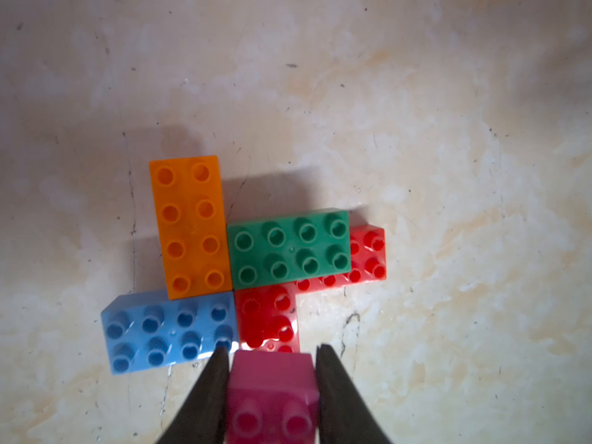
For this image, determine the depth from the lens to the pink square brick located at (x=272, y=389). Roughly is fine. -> 8 centimetres
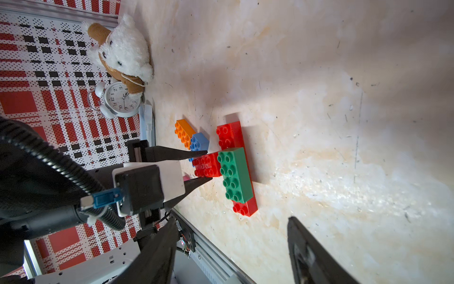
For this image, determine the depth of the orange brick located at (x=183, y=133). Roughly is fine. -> 34 centimetres
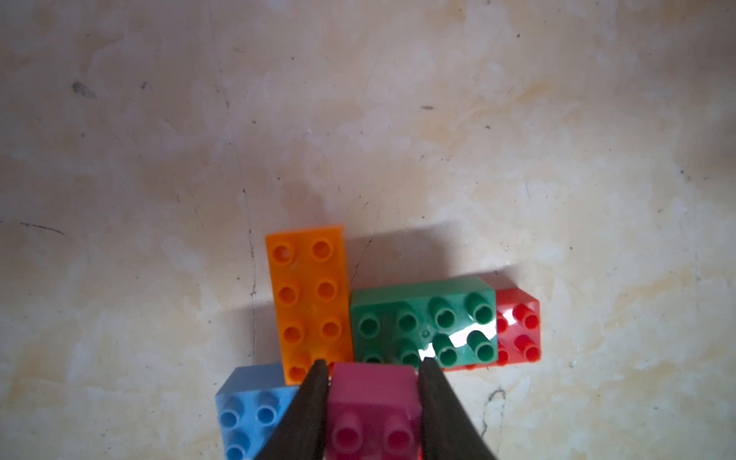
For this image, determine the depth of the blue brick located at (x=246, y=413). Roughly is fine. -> 12 centimetres
